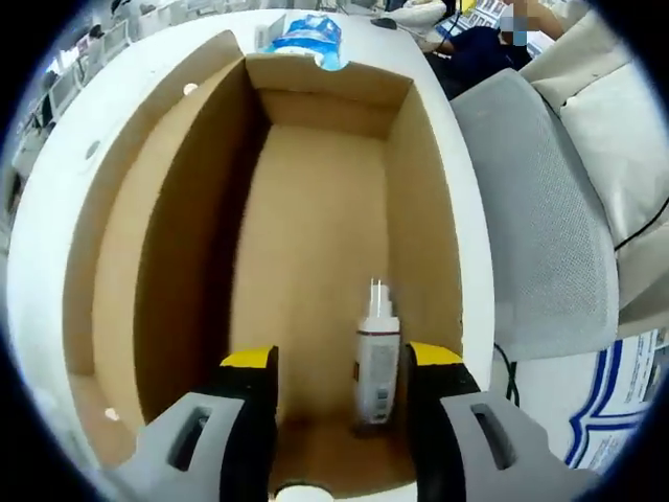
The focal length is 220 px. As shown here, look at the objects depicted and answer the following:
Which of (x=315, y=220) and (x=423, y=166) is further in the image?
(x=315, y=220)

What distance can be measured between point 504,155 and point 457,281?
29.4cm

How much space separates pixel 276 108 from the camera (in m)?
0.182

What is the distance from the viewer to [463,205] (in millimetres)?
234

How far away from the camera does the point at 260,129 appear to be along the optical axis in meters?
0.195

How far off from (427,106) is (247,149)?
0.936 ft

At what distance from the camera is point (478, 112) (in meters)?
0.276

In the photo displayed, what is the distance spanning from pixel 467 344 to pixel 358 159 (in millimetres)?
223

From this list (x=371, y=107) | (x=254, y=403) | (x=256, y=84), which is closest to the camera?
(x=254, y=403)

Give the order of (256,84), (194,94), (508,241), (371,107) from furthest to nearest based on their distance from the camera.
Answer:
(508,241)
(371,107)
(256,84)
(194,94)

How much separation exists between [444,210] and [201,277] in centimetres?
16.0

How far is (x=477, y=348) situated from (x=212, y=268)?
0.857 ft

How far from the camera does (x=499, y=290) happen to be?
0.239m

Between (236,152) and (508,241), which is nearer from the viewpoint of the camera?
(236,152)

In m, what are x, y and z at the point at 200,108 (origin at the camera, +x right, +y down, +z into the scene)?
(-0.089, -0.088, 0.095)

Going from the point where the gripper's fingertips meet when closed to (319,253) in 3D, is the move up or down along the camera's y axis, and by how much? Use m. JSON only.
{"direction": "up", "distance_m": 0.047}

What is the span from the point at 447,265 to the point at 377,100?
0.165 metres

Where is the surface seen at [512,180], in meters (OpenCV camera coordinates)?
(0.253, -0.102, 0.244)

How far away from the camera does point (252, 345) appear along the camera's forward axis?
0.474 feet

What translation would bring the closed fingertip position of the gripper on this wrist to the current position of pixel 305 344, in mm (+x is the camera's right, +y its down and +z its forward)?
(-25, 21, 30)

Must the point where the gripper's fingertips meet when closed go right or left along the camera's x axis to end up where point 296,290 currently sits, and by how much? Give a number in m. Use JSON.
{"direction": "left", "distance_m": 0.033}

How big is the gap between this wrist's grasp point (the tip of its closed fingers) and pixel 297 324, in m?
0.046

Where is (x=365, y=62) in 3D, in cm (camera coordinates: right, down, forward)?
(4.1, -34.1, 29.4)

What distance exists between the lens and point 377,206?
20.1 centimetres

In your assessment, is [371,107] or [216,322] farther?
[371,107]

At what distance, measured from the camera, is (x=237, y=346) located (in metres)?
0.141

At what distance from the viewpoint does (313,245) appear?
0.177 m
